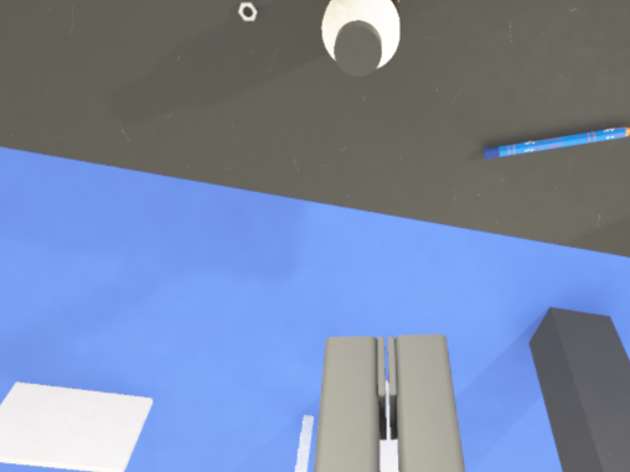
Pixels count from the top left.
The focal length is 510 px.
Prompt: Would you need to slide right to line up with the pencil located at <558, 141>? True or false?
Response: True.

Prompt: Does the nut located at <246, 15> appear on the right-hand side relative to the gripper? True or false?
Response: False.

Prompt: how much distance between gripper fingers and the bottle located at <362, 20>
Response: Something like 250 mm.

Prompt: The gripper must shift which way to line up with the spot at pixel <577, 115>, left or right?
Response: Pretty sure it's right.

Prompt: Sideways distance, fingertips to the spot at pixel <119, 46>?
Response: That's 219 mm left.

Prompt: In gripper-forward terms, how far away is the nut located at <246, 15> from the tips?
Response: About 357 mm.

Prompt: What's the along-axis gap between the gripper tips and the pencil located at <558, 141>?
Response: Roughly 343 mm.

